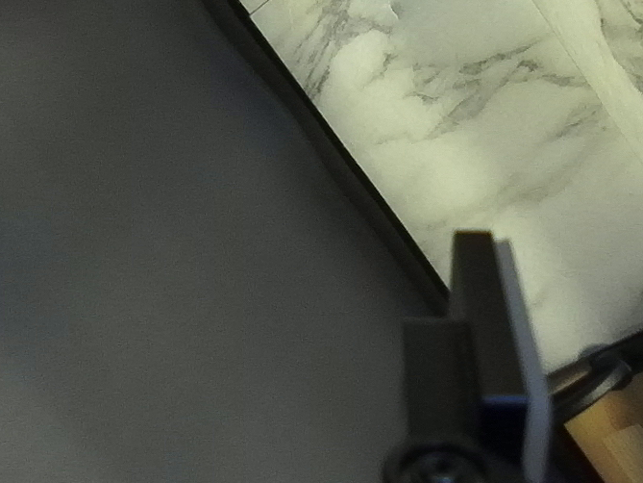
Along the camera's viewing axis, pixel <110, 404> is 19.1 inches out.
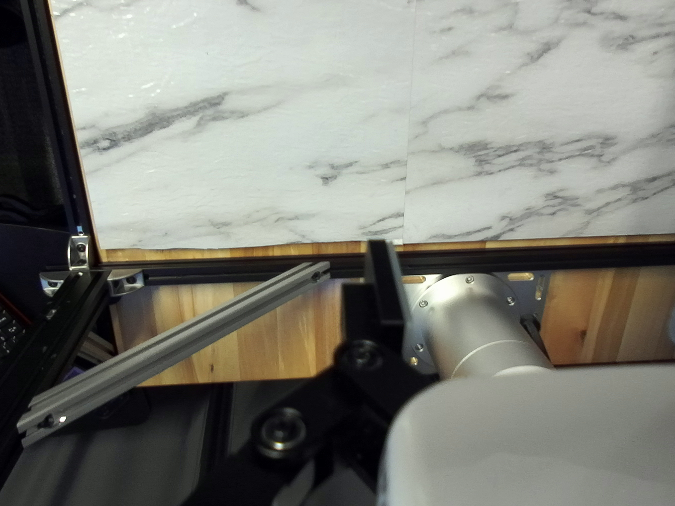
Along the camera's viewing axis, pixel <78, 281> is 19.7 inches out.
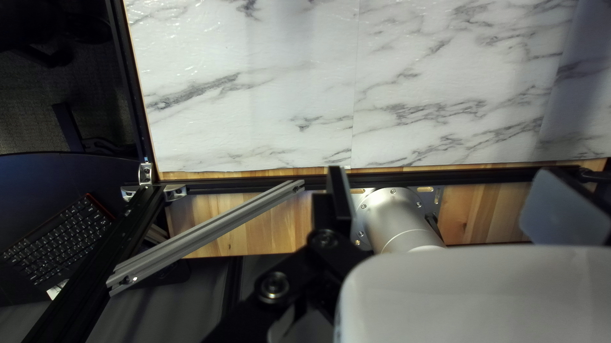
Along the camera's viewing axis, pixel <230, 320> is 3.4 inches out.
